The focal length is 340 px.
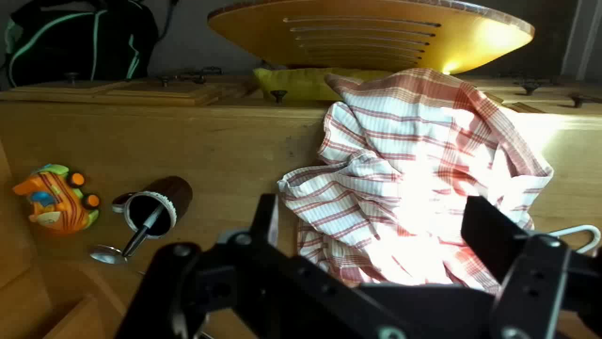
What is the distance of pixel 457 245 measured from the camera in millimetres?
498

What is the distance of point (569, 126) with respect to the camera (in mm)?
470

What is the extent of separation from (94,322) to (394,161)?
2.082 ft

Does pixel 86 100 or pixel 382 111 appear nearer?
pixel 382 111

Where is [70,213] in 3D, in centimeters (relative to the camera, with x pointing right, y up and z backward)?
(-37.5, -6.9, -55.7)

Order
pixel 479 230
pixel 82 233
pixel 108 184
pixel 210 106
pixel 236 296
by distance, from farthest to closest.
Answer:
pixel 82 233 > pixel 108 184 > pixel 210 106 > pixel 479 230 > pixel 236 296

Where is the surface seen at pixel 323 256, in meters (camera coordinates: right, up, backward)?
(0.034, -0.137, -0.554)

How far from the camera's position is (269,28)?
0.490 metres

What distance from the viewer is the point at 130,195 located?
520mm

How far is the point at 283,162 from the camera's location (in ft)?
1.729

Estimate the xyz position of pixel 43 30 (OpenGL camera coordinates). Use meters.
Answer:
(-0.654, 0.355, -0.872)

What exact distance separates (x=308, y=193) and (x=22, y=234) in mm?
534

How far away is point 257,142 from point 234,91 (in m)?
0.188

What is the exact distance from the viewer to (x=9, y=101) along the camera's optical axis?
56.7 centimetres

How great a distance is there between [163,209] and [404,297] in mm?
482

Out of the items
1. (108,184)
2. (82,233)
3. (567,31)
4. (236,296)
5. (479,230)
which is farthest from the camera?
(567,31)

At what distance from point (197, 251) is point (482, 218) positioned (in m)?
0.112

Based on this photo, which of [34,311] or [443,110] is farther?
[34,311]

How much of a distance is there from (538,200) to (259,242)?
0.536 meters

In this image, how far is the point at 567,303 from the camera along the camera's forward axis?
0.372 feet

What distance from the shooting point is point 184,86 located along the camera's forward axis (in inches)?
25.55

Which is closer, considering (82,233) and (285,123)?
(285,123)

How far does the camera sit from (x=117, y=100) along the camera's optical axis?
1.793ft
